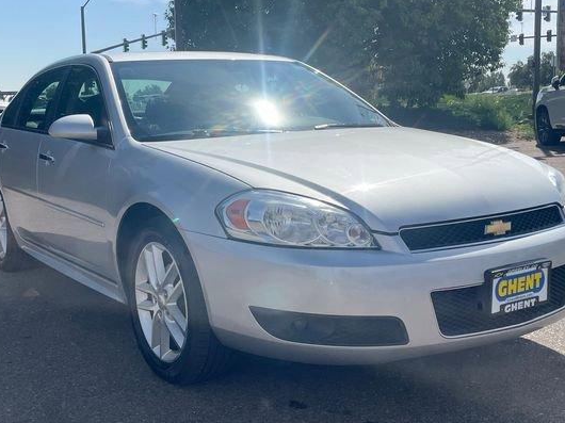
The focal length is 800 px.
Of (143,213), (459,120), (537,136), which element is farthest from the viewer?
(459,120)

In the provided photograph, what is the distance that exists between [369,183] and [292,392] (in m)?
1.02

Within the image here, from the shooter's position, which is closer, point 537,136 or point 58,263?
point 58,263

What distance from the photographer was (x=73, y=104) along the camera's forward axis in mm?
4925

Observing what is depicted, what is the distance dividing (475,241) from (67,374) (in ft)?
6.80

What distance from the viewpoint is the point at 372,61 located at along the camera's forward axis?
2472 centimetres

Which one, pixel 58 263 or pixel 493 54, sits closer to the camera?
pixel 58 263

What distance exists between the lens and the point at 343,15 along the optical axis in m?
22.5

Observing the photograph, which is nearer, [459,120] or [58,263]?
[58,263]

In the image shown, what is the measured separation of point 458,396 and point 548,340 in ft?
3.20

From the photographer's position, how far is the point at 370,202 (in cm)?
318

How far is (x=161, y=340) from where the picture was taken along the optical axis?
3.76m

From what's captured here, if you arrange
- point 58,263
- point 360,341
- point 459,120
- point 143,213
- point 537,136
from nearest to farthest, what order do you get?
1. point 360,341
2. point 143,213
3. point 58,263
4. point 537,136
5. point 459,120

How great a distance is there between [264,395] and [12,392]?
46.5 inches

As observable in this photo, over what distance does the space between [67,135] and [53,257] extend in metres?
1.09

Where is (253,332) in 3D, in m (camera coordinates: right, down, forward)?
(-0.12, 0.49, 3.22)

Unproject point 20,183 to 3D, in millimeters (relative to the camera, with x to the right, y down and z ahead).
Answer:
(-1752, -185, 5328)

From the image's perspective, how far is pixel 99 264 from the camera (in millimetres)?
4279

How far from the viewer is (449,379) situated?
3664 millimetres

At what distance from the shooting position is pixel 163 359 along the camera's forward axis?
12.2 feet

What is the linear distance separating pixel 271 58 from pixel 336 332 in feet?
9.01

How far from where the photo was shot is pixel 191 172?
3.55m

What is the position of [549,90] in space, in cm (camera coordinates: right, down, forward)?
(516, -235, 1548)
